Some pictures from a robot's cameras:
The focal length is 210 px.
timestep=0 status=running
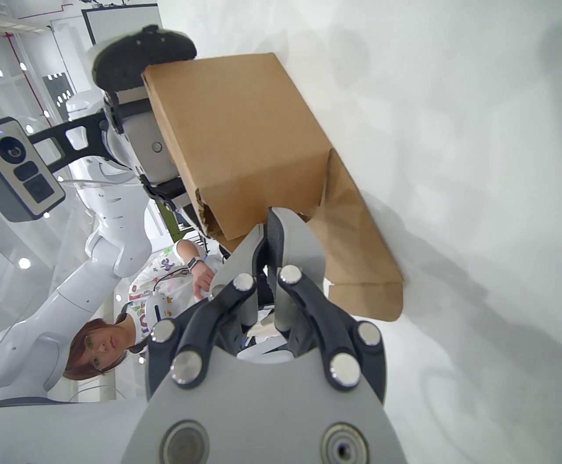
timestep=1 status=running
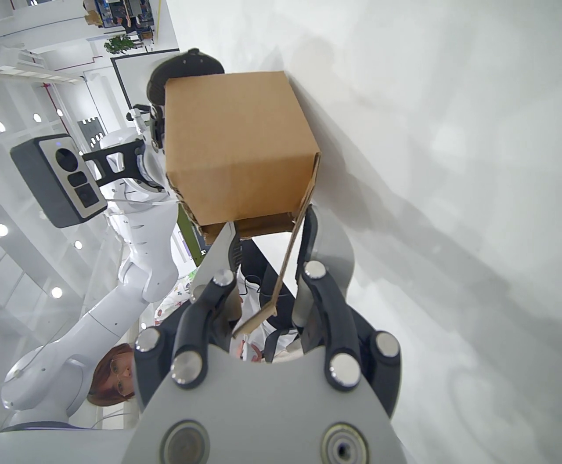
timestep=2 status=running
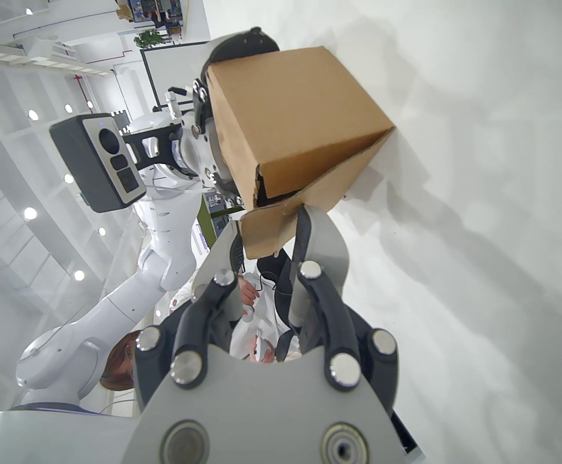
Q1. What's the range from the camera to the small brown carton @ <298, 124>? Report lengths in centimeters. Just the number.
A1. 10.4

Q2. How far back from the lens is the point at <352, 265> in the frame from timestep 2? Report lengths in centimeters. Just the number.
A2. 20.0

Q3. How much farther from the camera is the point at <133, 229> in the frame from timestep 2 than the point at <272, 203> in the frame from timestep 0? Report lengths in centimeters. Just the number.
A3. 588.5

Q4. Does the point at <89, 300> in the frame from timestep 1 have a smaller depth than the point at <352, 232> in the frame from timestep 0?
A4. No

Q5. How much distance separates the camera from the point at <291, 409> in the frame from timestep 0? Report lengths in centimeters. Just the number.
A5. 4.8

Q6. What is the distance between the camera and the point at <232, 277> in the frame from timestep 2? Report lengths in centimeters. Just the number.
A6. 8.5

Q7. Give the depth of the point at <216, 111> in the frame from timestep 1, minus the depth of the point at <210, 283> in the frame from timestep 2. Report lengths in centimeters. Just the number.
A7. 2.7

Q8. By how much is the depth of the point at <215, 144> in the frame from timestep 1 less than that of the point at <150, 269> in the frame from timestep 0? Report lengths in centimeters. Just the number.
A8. 73.6

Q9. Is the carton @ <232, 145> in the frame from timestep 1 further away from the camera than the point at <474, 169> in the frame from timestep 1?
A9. Yes

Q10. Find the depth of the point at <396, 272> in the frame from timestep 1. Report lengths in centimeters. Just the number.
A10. 12.3

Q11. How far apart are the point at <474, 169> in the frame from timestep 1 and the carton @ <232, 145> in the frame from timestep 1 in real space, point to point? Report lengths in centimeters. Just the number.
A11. 10.0

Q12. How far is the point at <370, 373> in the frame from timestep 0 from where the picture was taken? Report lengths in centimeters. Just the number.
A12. 5.7

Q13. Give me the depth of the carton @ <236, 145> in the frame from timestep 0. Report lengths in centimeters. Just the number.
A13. 11.0

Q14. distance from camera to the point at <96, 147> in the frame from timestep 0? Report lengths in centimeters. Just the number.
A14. 19.8

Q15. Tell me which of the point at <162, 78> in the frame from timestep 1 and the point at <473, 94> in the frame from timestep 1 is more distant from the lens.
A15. point at <162, 78> in the frame from timestep 1

